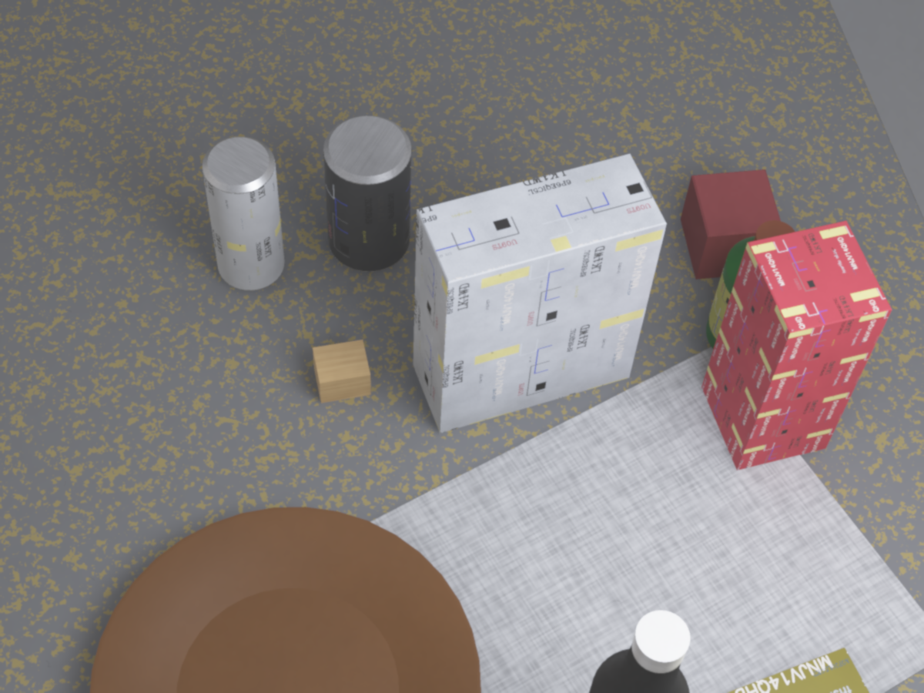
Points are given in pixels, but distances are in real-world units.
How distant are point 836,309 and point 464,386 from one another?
0.27 meters

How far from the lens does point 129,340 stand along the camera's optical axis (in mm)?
1255

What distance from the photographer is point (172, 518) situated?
3.855 ft

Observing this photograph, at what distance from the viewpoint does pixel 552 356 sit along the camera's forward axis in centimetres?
118.1

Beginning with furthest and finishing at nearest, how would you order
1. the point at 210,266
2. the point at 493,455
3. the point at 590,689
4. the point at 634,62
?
the point at 634,62 → the point at 210,266 → the point at 493,455 → the point at 590,689

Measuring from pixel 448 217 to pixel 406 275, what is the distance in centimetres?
22.4

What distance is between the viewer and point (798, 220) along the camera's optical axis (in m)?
1.34

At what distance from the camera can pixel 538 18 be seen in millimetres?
1452

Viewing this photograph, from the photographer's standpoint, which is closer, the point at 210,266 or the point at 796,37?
the point at 210,266

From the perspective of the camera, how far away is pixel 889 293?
1.31 m

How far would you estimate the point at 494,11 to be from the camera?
1455mm

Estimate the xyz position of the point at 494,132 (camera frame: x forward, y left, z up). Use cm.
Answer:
(138.0, -2.8, 18.3)

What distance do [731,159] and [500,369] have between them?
336 millimetres

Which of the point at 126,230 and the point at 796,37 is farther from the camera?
the point at 796,37

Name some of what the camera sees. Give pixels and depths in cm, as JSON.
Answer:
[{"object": "box", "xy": [533, 289], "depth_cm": 109.5}]

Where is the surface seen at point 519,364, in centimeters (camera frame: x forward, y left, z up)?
(117.5, -4.2, -1.3)

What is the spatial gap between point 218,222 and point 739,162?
45.3 cm

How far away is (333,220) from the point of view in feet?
4.13
